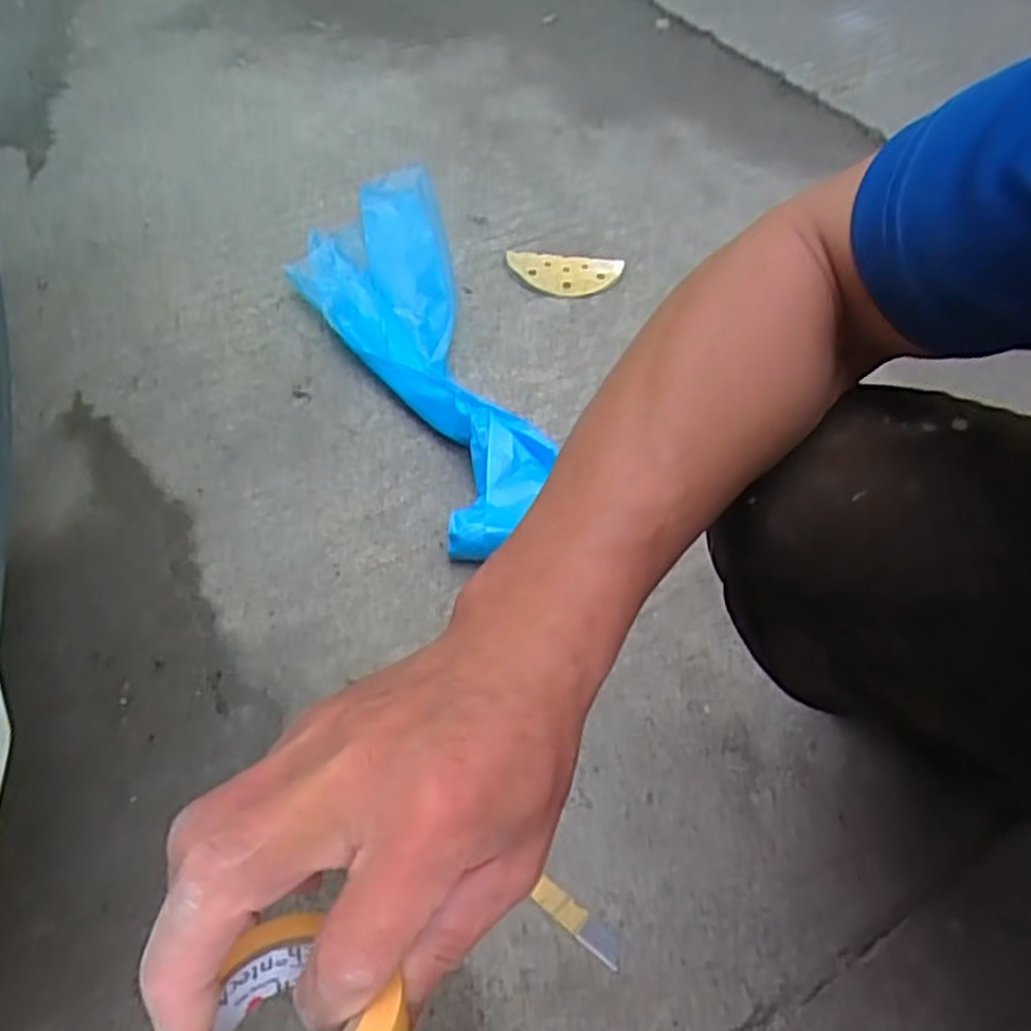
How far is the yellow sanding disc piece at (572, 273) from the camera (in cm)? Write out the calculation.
Opposite edges: (506, 262), (623, 272)
Real size ≈ 14.9 cm
Size in pixels = √((623 − 506)² + (272 − 262)²) = 117 px
Focal length ≈ 810 px
Depth = focal length × real size ÷ size in pixels = 810 × 14.9 ÷ 117 = 103.2 cm
